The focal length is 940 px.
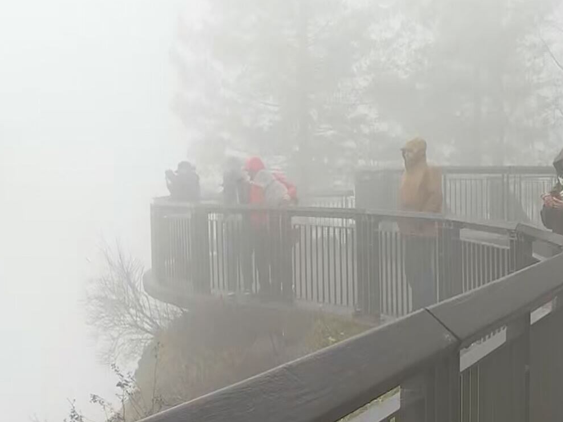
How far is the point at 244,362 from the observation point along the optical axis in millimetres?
13394

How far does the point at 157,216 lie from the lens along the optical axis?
13.6 meters

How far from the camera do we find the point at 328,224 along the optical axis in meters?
9.44

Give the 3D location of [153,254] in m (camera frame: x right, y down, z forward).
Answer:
(-1.86, 0.63, 14.01)

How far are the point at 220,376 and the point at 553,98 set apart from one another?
2188cm

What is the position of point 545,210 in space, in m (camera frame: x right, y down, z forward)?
(1.72, 0.00, 6.03)

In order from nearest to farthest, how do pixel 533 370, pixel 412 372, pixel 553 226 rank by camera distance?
1. pixel 412 372
2. pixel 533 370
3. pixel 553 226

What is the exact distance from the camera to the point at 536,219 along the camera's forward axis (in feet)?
49.2

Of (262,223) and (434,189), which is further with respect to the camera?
(262,223)

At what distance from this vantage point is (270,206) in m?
10.7

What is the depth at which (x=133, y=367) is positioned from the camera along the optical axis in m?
50.2

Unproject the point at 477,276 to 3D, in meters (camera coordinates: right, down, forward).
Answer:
(1.37, 0.46, 6.50)

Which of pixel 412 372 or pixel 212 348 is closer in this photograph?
pixel 412 372

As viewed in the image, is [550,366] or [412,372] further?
[550,366]

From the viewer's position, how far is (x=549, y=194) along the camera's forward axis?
603 centimetres

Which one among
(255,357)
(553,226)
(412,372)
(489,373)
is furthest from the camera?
(255,357)

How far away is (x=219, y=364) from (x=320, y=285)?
197 inches

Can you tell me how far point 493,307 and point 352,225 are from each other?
6.36m

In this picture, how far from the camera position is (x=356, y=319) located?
9.24 meters

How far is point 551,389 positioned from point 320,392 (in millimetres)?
2108

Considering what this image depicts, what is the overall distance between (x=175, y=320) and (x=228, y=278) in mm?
5046

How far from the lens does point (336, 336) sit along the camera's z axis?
9765 millimetres

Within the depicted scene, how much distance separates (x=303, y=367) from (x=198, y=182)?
14100 mm
